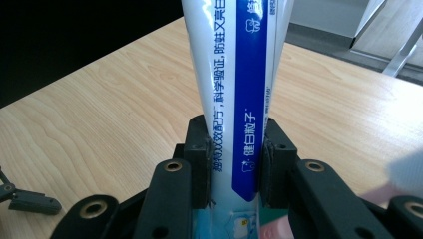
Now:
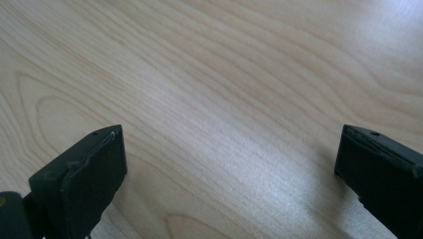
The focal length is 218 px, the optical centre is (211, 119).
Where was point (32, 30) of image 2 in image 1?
out of view
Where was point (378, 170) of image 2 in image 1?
on the gripper
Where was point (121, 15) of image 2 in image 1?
out of view
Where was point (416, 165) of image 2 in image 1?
on the gripper
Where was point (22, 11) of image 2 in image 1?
out of view
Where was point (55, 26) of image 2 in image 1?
out of view
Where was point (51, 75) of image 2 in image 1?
out of view
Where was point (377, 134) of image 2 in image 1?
on the gripper
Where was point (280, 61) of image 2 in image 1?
out of view
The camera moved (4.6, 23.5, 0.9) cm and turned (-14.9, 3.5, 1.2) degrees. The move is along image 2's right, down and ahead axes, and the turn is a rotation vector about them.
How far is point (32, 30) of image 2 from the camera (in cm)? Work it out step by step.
In image 1: out of view, so can't triangulate
Depth by eye ≈ 15.1 cm
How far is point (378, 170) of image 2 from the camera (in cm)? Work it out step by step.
In image 1: it moves with the camera, so can't triangulate
Depth by eye ≈ 6.6 cm
